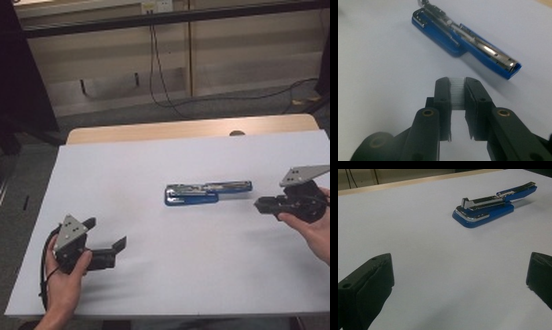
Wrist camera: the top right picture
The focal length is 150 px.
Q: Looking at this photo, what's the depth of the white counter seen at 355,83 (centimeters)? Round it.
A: 21 cm.
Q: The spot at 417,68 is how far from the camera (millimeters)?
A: 225 mm.
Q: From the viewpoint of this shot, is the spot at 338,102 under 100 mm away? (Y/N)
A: N.
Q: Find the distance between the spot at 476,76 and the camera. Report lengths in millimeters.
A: 214 mm.
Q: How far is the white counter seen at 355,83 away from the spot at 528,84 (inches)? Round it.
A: 10 in.
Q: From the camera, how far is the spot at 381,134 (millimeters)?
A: 61 mm.
